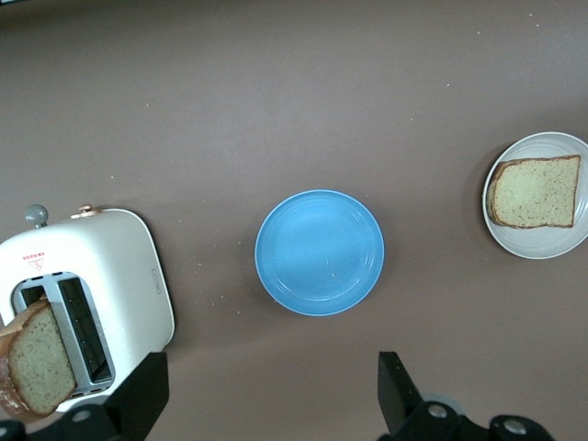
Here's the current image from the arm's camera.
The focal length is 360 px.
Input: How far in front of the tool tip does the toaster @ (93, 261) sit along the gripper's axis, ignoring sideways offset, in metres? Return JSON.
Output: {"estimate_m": 0.232}
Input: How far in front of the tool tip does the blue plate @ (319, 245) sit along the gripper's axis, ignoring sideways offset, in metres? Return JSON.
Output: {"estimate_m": 0.396}
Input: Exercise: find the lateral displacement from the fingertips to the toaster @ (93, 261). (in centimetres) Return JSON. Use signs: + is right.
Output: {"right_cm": -21.8}
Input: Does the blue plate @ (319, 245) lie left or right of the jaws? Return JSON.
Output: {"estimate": "right"}
